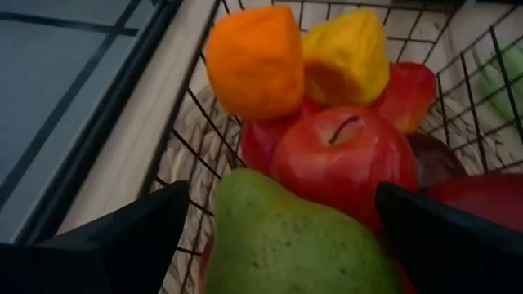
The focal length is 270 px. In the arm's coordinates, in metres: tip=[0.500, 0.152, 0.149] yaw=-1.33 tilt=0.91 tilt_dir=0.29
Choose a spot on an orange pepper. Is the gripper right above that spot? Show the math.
Orange pepper: at (255, 60)
Where the gripper would land: (287, 195)
Offset right in the picture ≈ -0.013 m
Offset up in the picture ≈ 0.076 m
Picture right, in the arm's axes = (cos(yaw), sin(yaw)) = (cos(-1.33), sin(-1.33)) = (0.238, -0.971)
Picture up, in the arm's axes = (-sin(yaw), cos(yaw)) = (0.971, 0.238)
Move = offset right × picture right + offset up × picture up = -0.013 × (0.238, -0.971) + 0.076 × (0.971, 0.238) = (0.071, 0.031) m
Goal = tip + move = (0.500, 0.152) + (0.071, 0.031) = (0.571, 0.183) m
Distance to move = √(0.071² + 0.031²) = 0.077 m
Lined up (within 0.02 m)? 0.077 ≥ 0.02, so no
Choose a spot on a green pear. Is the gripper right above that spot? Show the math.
Green pear: at (295, 240)
Where the gripper would land: (287, 195)
Offset right in the picture ≈ 0.002 m
Offset up in the picture ≈ -0.021 m
Picture right, in the arm's axes = (cos(yaw), sin(yaw)) = (cos(-1.33), sin(-1.33)) = (0.238, -0.971)
Picture up, in the arm's axes = (-sin(yaw), cos(yaw)) = (0.971, 0.238)
Move = offset right × picture right + offset up × picture up = 0.002 × (0.238, -0.971) + (-0.021) × (0.971, 0.238) = (-0.020, -0.007) m
Goal = tip + move = (0.500, 0.152) + (-0.020, -0.007) = (0.480, 0.145) m
Distance to move = √((-0.020)² + (-0.007)²) = 0.021 m
Lined up (within 0.02 m)? 0.021 ≥ 0.02, so no
